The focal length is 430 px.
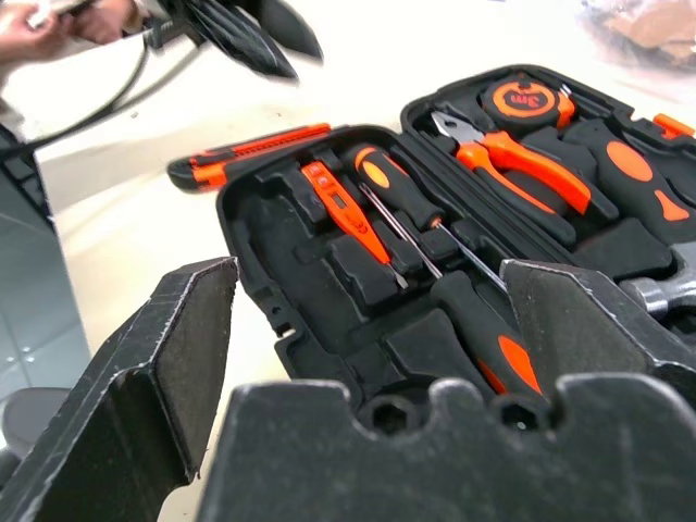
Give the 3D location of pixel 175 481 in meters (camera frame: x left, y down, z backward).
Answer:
(0.026, 0.035, -0.067)

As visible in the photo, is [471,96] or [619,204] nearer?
[619,204]

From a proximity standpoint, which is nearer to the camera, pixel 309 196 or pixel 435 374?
pixel 435 374

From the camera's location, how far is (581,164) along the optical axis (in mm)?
272

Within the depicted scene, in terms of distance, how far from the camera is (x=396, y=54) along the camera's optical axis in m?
0.435

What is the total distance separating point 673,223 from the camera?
0.234 meters

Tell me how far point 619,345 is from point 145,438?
69 millimetres

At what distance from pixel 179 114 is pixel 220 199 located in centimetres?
17.8

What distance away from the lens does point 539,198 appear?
26.4 cm

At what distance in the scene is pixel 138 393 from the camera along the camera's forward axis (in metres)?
0.058

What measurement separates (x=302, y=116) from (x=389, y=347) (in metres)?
0.247

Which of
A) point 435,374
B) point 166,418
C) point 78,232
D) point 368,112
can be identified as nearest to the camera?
point 166,418

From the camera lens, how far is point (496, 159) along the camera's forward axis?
0.290m

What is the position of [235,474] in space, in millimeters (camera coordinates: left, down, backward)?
(11, 21, -42)

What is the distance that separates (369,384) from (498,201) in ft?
0.436

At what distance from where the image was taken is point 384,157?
0.298 meters

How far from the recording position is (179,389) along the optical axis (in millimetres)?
64

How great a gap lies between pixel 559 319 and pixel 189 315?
0.064m

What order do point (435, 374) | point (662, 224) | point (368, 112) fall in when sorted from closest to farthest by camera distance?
point (435, 374), point (662, 224), point (368, 112)

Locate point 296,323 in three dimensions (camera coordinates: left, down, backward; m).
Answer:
(0.024, 0.033, -0.218)

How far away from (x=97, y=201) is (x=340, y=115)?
0.210 meters

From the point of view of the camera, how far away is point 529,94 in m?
0.325
